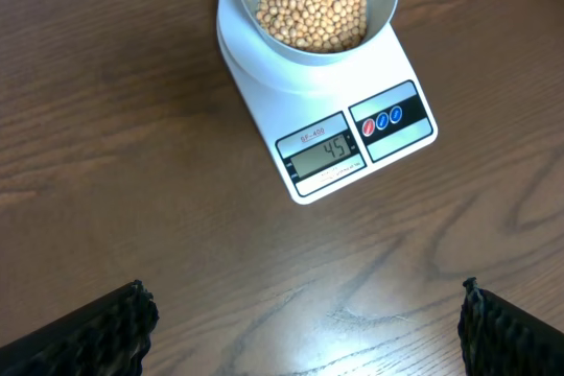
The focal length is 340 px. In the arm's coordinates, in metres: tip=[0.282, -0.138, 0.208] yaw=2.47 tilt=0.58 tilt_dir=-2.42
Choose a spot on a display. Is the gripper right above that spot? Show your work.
Display: pixel (327, 151)
Where the gripper would land: (282, 251)
Gap right in the image: about 0.037 m
Gap up in the image: about 0.088 m
Image right, in the arm's axes = (cos(yaw), sin(yaw)) = (cos(2.47), sin(2.47)) = (-0.783, 0.622)
Image up, in the arm's axes = (-sin(yaw), cos(yaw)) = (-0.622, -0.783)
Move = gap right * image right + gap up * image up = 0.037 * (-0.783, 0.622) + 0.088 * (-0.622, -0.783) = (-0.084, -0.046) m
New position = tip + move = (0.282, -0.138) + (-0.084, -0.046) = (0.198, -0.184) m
Length of the move = sqrt((-0.084)^2 + (-0.046)^2) = 0.096 m
Lined up (within 0.02 m)? 0.096 >= 0.02, so no
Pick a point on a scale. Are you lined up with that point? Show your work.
Scale: pixel (342, 113)
Where the gripper would land: (282, 251)
Gap right in the image: about 0.050 m
Gap up in the image: about 0.124 m
Image right, in the arm's axes = (cos(yaw), sin(yaw)) = (cos(2.47), sin(2.47)) = (-0.783, 0.622)
Image up, in the arm's axes = (-sin(yaw), cos(yaw)) = (-0.622, -0.783)
Move = gap right * image right + gap up * image up = 0.050 * (-0.783, 0.622) + 0.124 * (-0.622, -0.783) = (-0.116, -0.066) m
New position = tip + move = (0.282, -0.138) + (-0.116, -0.066) = (0.166, -0.204) m
Length of the move = sqrt((-0.116)^2 + (-0.066)^2) = 0.133 m
Lined up (within 0.02 m)? 0.133 >= 0.02, so no
